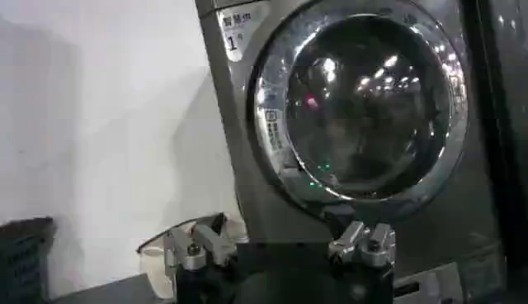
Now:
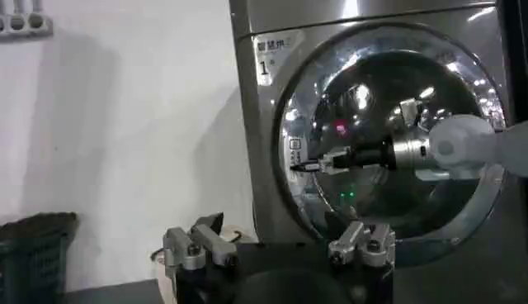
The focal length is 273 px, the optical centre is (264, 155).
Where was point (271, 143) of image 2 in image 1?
[246, 121]
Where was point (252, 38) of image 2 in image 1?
[218, 13]
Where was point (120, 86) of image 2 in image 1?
[84, 79]
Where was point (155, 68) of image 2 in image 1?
[120, 58]
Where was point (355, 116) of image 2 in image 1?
[325, 89]
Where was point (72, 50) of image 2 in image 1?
[23, 44]
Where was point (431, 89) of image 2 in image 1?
[398, 54]
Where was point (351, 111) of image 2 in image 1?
[320, 84]
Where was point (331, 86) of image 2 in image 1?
[300, 57]
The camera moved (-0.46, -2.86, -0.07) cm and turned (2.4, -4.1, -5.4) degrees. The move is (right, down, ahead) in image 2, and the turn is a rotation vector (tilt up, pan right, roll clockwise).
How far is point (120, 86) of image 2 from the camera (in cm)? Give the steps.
In image 1: (84, 79)
Lens distortion: small
With the camera's turn undone = (84, 79) rotated by (-2.4, 4.1, 5.4) degrees = (119, 79)
Disparity in y = 79 − 86 = -7 px, too small to triangulate
Depth ≈ 122.6 cm
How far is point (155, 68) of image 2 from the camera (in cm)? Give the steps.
In image 1: (120, 58)
Lens distortion: small
With the camera's turn undone = (120, 58) rotated by (-2.4, 4.1, 5.4) degrees = (155, 62)
Disparity in y = 62 − 68 = -6 px, too small to triangulate
Depth ≈ 122.3 cm
